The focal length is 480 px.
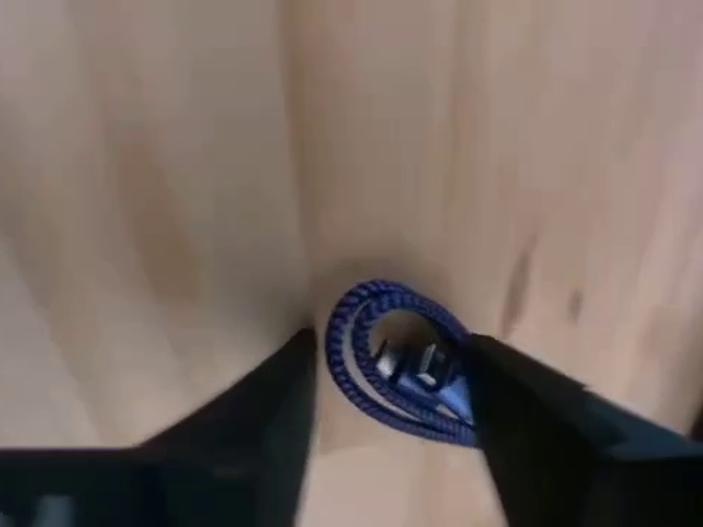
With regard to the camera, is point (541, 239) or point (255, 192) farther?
point (541, 239)

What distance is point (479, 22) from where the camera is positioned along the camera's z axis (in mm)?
77

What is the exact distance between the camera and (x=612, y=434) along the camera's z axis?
0.205ft

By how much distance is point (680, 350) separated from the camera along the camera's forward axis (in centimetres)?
15.2

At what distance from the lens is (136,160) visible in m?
0.074

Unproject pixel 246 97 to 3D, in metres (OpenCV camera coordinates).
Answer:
(-0.016, -0.025, 0.072)

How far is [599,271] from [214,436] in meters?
0.103

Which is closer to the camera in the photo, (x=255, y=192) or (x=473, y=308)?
(x=255, y=192)

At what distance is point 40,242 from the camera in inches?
3.01

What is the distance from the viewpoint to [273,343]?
10.0 cm

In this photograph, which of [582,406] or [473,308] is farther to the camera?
[473,308]

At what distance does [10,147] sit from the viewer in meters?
0.068

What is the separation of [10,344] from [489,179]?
9.5 cm

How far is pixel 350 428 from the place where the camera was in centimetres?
12.3

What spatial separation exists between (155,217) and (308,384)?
0.041 m

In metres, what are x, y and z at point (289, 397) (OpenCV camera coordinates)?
(-0.010, 0.021, 0.076)

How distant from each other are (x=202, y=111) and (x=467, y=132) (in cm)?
4.6

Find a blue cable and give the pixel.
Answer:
(390,365)
